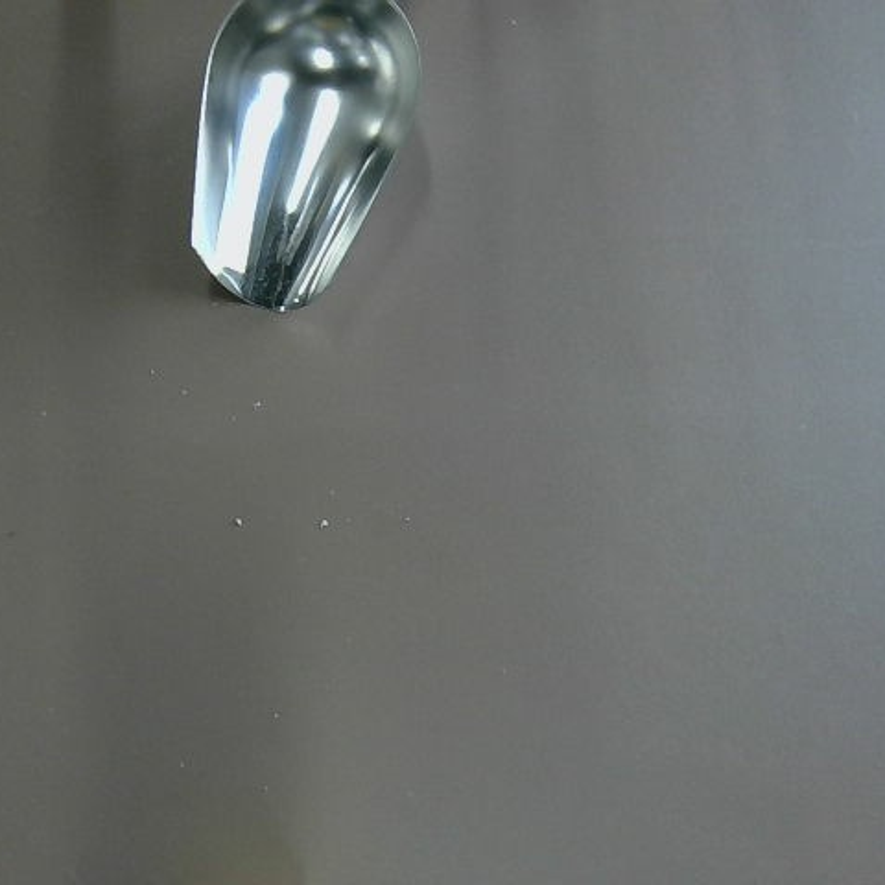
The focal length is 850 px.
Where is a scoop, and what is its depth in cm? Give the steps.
Pixel: (292, 148)
Endpoints: (196, 135), (391, 164)
Span in pixels = sqrt((391 - 196)**2 + (164 - 135)**2) = 197 px
True span ~ 8.9 cm
Distance = focal length * true span / span in pixels = 850 * 8.9 / 197 = 38.4 cm
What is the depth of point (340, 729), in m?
0.375
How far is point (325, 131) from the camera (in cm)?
39.3
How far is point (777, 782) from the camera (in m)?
0.365
